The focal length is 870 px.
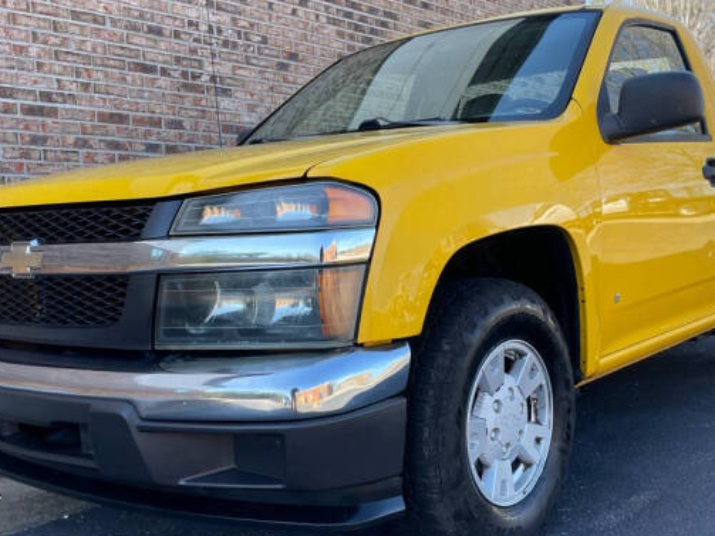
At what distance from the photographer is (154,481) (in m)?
2.25

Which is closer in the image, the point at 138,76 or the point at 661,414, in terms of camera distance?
the point at 661,414

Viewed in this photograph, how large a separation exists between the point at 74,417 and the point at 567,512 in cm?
178

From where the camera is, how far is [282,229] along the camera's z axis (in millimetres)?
2261

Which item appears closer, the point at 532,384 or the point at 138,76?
the point at 532,384

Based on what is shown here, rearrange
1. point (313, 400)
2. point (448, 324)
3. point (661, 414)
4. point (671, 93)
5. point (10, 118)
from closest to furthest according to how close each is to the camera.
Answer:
point (313, 400)
point (448, 324)
point (671, 93)
point (661, 414)
point (10, 118)

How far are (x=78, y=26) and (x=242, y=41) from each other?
1.42 meters

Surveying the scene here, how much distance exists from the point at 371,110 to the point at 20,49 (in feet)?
8.84

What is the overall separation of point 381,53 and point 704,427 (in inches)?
94.4

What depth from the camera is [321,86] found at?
434 cm

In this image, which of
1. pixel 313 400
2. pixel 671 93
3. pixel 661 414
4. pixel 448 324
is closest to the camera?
pixel 313 400

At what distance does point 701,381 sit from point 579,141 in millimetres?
2620

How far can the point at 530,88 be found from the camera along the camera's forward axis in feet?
10.7

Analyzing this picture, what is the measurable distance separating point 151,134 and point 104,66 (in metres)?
0.54

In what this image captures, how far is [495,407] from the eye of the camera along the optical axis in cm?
269

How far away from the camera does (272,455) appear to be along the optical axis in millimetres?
2168

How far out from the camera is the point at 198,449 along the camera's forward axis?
2.23m

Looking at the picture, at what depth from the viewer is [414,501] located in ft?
7.94

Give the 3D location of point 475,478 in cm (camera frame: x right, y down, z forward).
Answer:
(35, 63, 255)

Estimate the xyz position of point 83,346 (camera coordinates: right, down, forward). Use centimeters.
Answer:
(-76, 22, 247)

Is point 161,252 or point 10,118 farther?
point 10,118

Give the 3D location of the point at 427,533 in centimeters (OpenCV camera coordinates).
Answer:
(20, 77, 247)

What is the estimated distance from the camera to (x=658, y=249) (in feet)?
11.2
